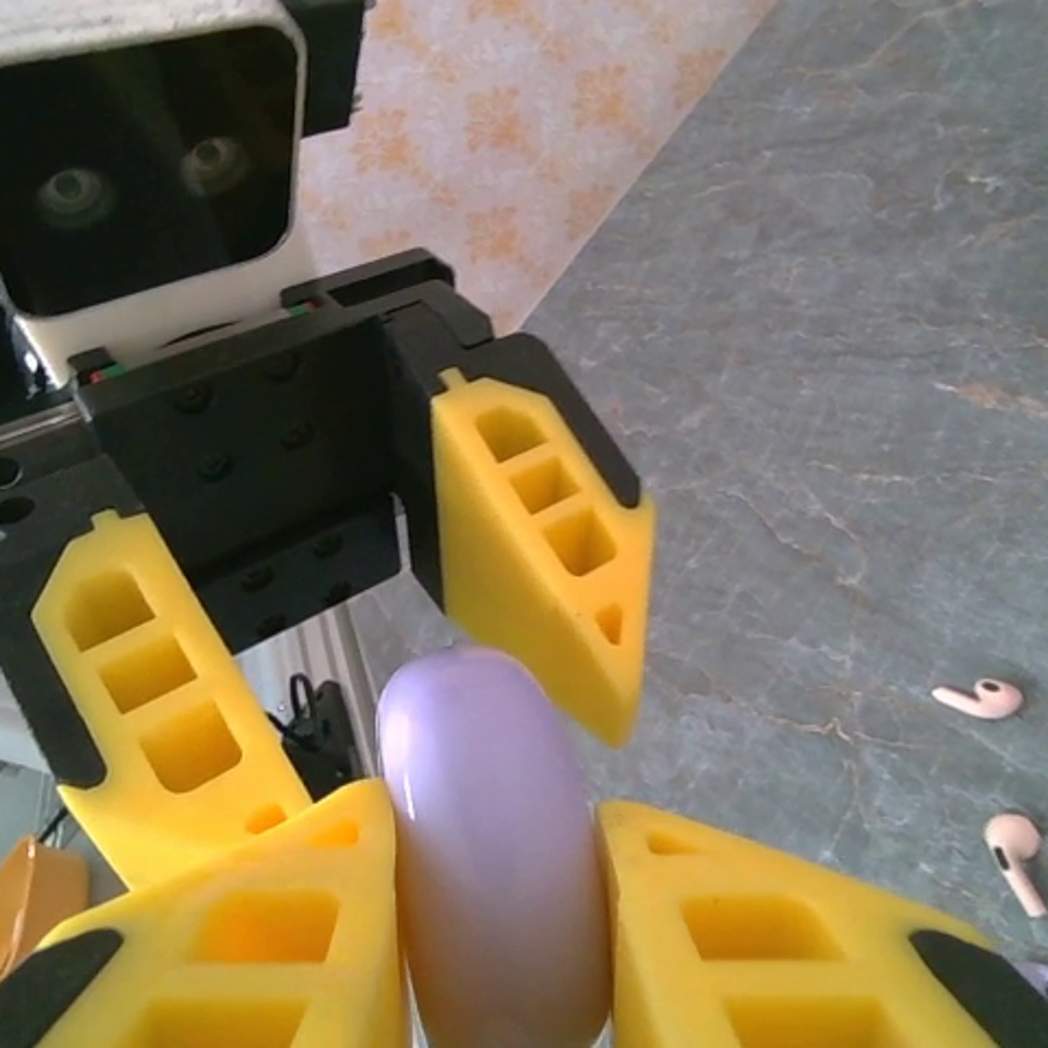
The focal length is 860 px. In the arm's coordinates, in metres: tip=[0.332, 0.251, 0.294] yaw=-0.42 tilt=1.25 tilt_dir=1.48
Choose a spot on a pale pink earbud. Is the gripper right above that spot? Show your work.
Pale pink earbud: pixel (996, 699)
Where the gripper would land: (516, 837)
Offset right in the image ≈ -0.007 m, ignoring height (the point only appears right of the landing spot because of the viewpoint)
Offset up in the image ≈ 0.112 m
Image right, in the arm's axes = (cos(yaw), sin(yaw)) = (cos(-0.42), sin(-0.42)) = (0.913, -0.408)
Image up, in the arm's axes = (-sin(yaw), cos(yaw)) = (0.408, 0.913)
Move = offset right × image right + offset up × image up = -0.007 × (0.913, -0.408) + 0.112 × (0.408, 0.913) = (0.039, 0.105) m
Target = tip + move = (0.332, 0.251) + (0.039, 0.105) = (0.371, 0.356) m
Length of the move = √(0.039² + 0.105²) = 0.112 m
Lined up (within 0.02 m)? 0.112 ≥ 0.02, so no
